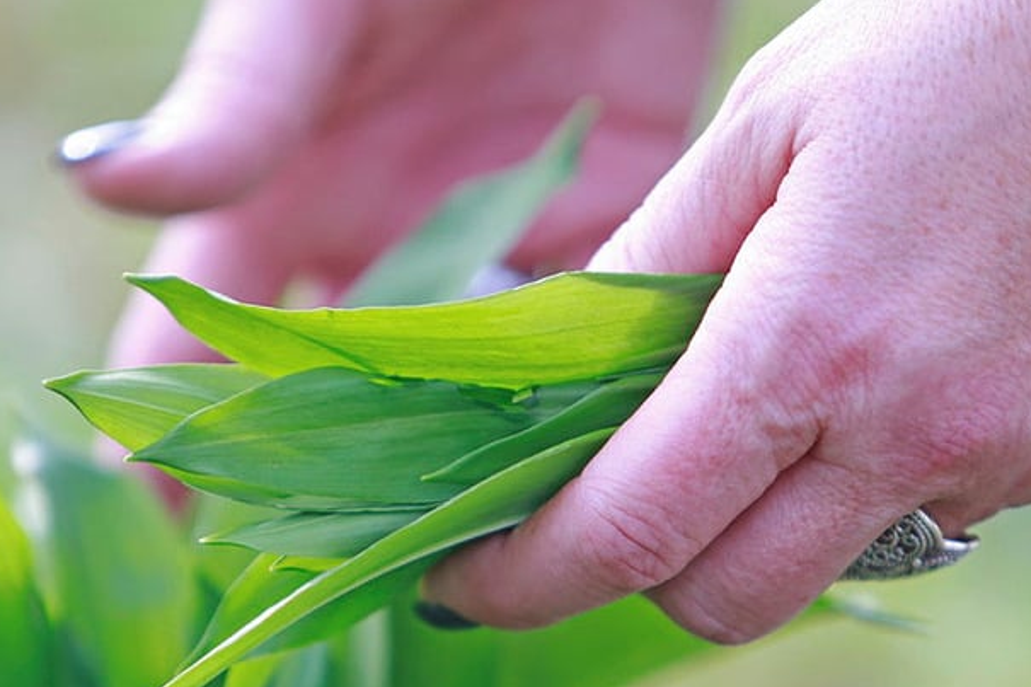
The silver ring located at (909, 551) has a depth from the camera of 378 millimeters.
